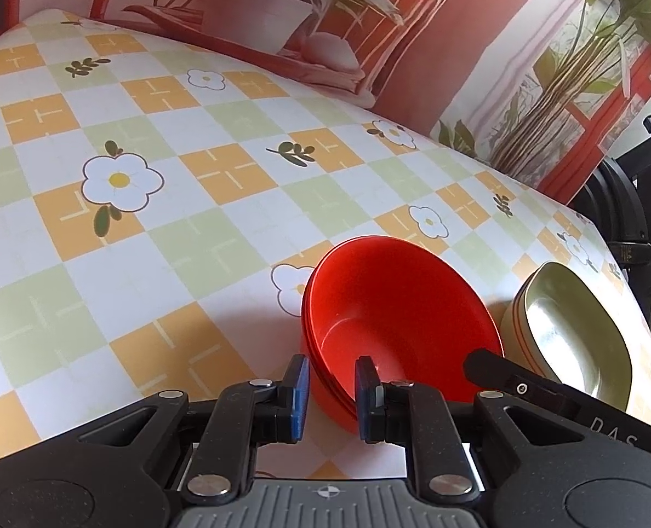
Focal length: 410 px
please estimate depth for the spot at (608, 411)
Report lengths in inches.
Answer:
Roughly 4.6in
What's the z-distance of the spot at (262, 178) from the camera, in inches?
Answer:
Roughly 12.0in
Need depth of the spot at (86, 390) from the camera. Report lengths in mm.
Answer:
Roughly 163mm
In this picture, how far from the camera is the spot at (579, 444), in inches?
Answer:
Roughly 2.5in
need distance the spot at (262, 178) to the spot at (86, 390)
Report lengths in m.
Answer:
Roughly 0.199m
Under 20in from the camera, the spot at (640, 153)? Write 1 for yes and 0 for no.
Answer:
0
